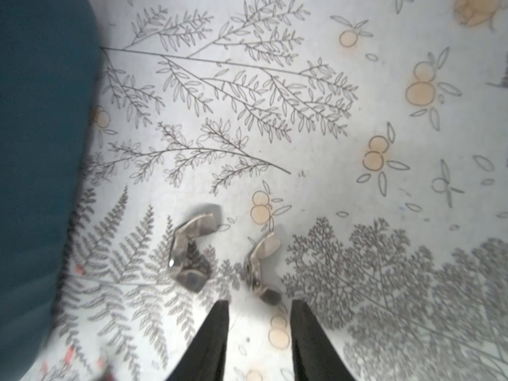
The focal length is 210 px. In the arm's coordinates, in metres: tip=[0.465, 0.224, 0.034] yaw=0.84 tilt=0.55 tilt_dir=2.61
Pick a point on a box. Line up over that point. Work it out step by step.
Box: at (23, 165)
Where the gripper would land: (263, 302)
Offset right in the picture ~ -0.094 m
Offset up in the picture ~ 0.058 m
Picture right, in the arm's axes = (cos(yaw), sin(yaw)) = (cos(0.84), sin(0.84)) = (0.667, 0.745)
Picture up, in the arm's axes = (-sin(yaw), cos(yaw)) = (-0.745, 0.667)
Move = offset right * picture right + offset up * picture up = -0.094 * (0.667, 0.745) + 0.058 * (-0.745, 0.667) = (-0.106, -0.031) m
Target = tip + move = (0.465, 0.224) + (-0.106, -0.031) = (0.359, 0.193) m
Length of the move = sqrt((-0.106)**2 + (-0.031)**2) = 0.110 m
Already lined up (within 0.02 m)? 0.110 >= 0.02, so no
